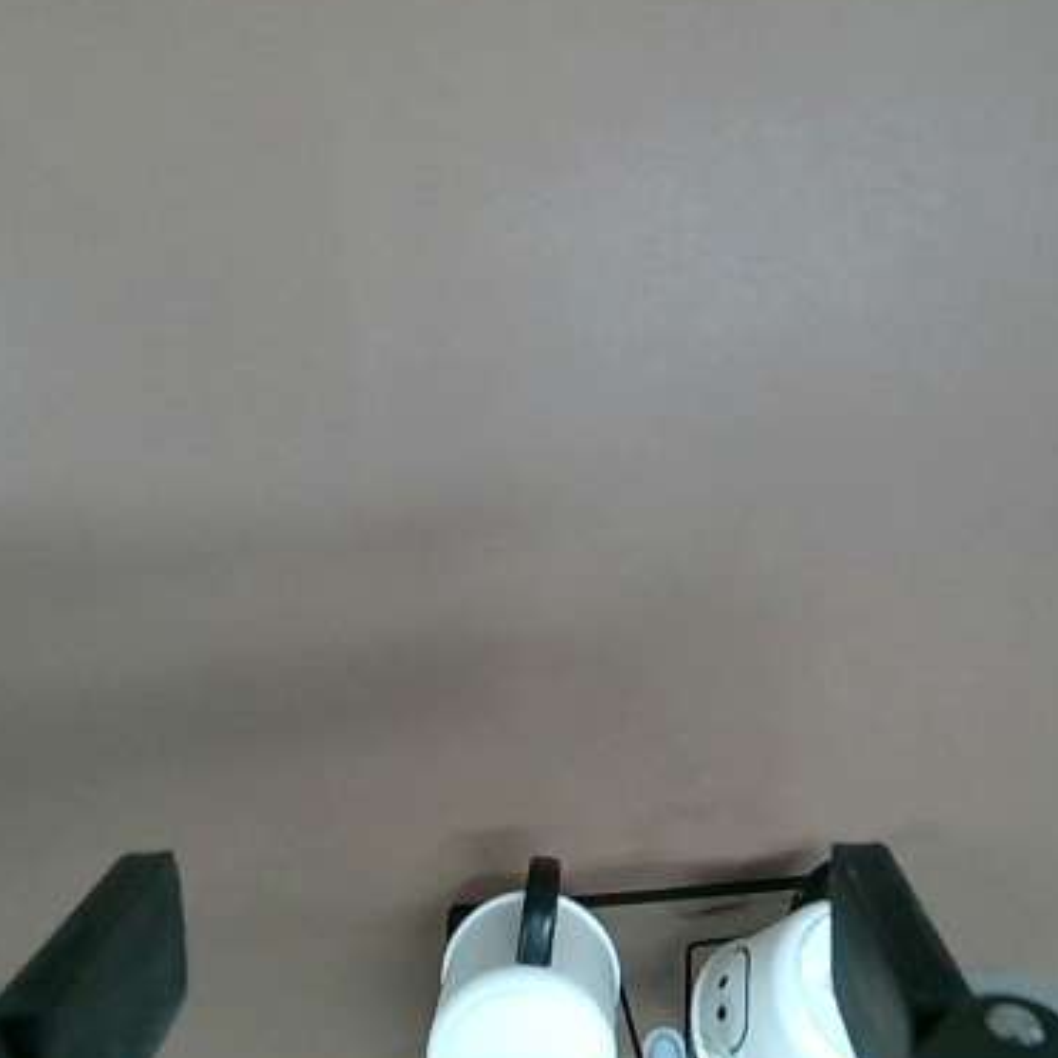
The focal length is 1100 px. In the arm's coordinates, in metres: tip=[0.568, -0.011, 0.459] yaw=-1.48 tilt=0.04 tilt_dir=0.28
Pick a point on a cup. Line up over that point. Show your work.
Cup: pixel (527, 1013)
Going straight down, the gripper lands at: (560, 507)
Offset right in the image ≈ -0.014 m
Offset up in the image ≈ -0.203 m
Image right, in the arm's axes = (cos(yaw), sin(yaw)) = (cos(-1.48), sin(-1.48)) = (0.091, -0.996)
Image up, in the arm's axes = (-sin(yaw), cos(yaw)) = (0.996, 0.091)
Move = offset right * image right + offset up * image up = -0.014 * (0.091, -0.996) + (-0.203) * (0.996, 0.091) = (-0.203, -0.005) m
Goal = tip + move = (0.568, -0.011) + (-0.203, -0.005) = (0.365, -0.016) m
Distance to move = sqrt((-0.203)^2 + (-0.005)^2) = 0.203 m
Lined up to begin with (within 0.02 m)? 0.203 >= 0.02, so no
